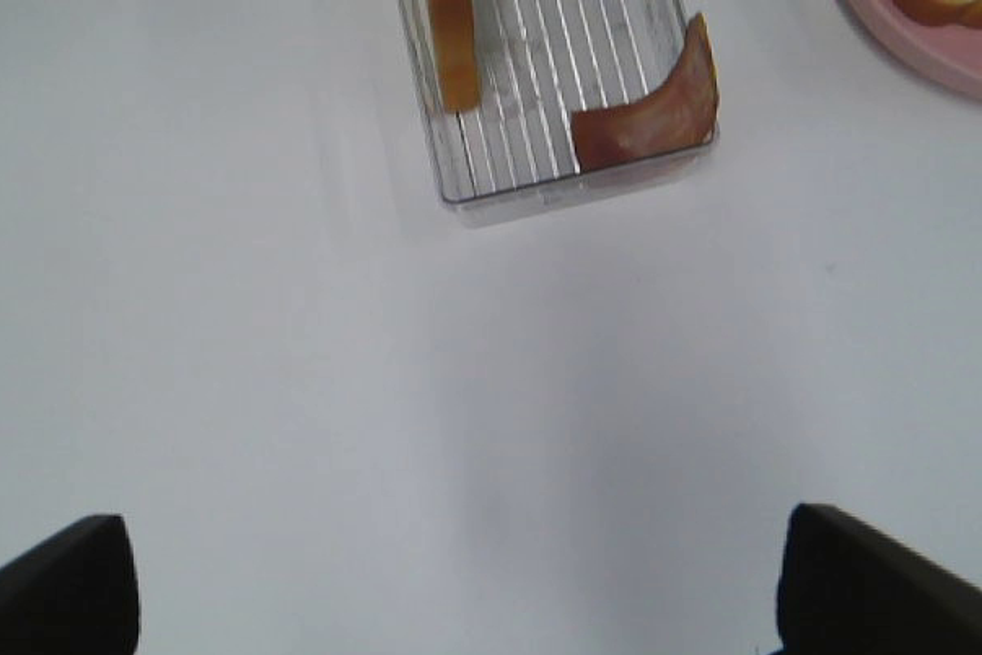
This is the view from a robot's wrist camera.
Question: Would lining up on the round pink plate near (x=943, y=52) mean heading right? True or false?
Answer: true

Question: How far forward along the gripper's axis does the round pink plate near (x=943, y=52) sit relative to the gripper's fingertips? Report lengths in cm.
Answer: 31.5

